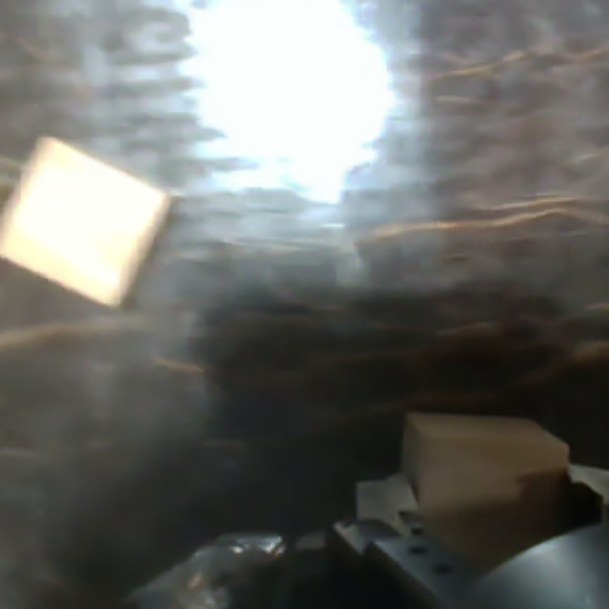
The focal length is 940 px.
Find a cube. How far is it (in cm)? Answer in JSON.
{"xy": [84, 217], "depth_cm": 21.4}
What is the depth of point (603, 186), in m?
0.25
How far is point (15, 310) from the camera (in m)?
0.24
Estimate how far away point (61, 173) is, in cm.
21.3
